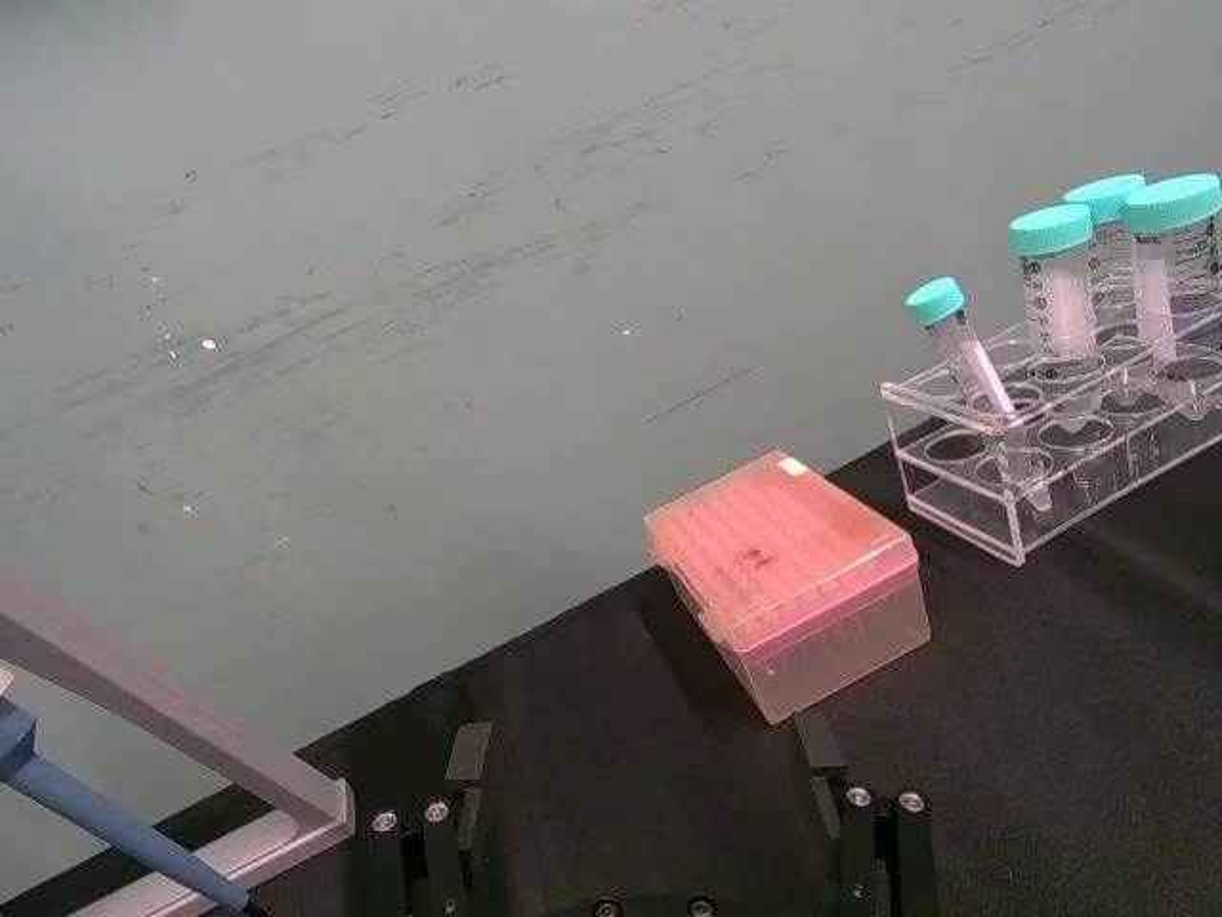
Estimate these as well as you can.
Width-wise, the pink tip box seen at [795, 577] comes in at 8.6 centimetres.
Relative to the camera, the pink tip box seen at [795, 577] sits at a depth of 29.8 centimetres.
